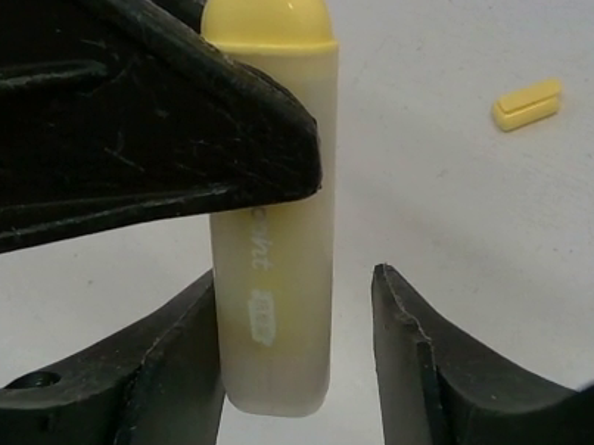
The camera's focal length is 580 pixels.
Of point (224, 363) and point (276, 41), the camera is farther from point (224, 363).
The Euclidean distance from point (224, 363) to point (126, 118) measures 6 cm.
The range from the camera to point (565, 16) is 42 cm.
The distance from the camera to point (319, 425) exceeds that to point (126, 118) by 24 cm.
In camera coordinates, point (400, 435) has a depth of 10 cm.
